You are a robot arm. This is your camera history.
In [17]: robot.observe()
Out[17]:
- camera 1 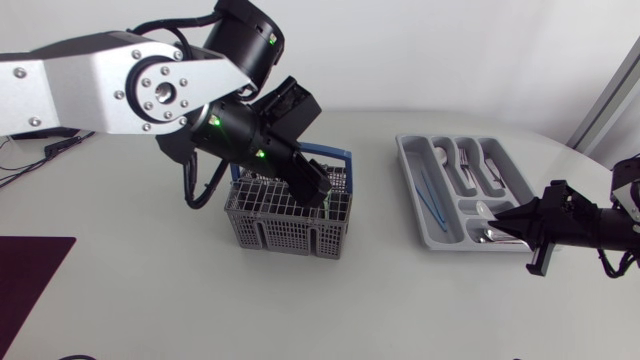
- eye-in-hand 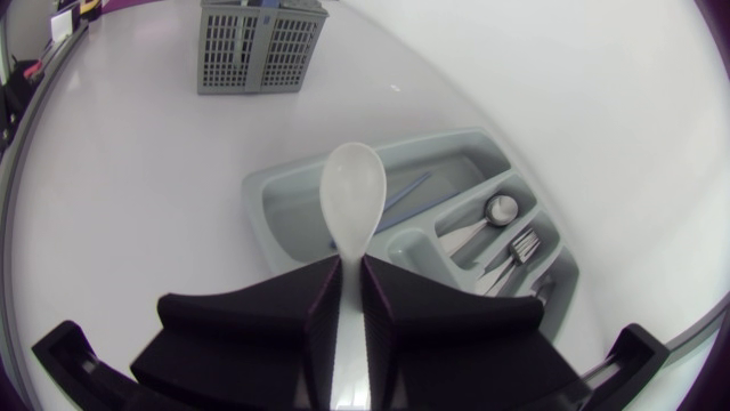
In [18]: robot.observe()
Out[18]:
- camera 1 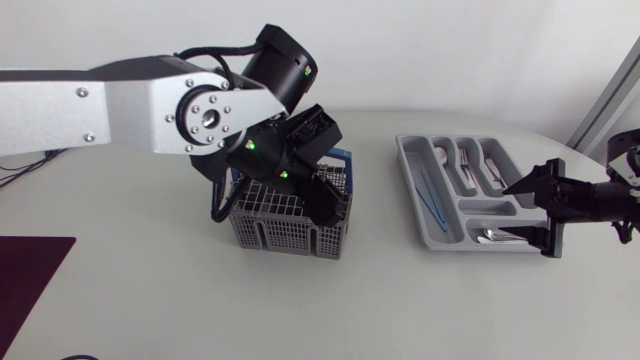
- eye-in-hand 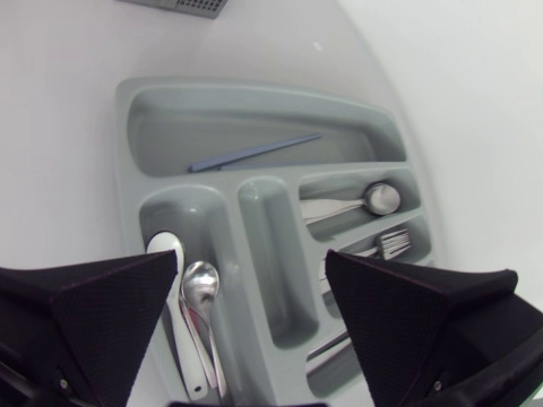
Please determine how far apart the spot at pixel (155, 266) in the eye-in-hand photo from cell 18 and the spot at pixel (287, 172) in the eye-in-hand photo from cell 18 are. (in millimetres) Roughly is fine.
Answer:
133 mm
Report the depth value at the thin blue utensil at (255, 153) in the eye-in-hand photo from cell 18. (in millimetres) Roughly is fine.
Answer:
236 mm
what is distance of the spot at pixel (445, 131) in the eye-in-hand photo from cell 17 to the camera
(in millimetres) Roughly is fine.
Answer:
305 mm
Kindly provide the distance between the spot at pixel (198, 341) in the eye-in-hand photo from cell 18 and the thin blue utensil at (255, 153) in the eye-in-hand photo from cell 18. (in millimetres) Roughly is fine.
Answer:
170 mm
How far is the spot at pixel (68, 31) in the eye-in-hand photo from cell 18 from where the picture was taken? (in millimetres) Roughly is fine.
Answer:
151 mm
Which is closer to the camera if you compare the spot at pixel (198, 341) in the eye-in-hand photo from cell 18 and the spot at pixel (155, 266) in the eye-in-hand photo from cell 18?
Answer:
the spot at pixel (155, 266) in the eye-in-hand photo from cell 18
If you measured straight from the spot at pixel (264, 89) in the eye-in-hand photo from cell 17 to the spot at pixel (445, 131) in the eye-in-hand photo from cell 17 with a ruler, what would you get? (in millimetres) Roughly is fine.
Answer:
234 mm
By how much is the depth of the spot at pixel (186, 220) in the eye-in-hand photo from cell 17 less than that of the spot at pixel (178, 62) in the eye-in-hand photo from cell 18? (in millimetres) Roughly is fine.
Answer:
40 mm
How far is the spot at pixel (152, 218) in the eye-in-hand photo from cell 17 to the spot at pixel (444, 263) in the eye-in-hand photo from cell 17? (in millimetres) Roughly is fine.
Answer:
242 mm
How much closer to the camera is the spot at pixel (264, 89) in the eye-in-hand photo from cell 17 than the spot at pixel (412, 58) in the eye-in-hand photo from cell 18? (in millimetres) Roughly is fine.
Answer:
195 mm
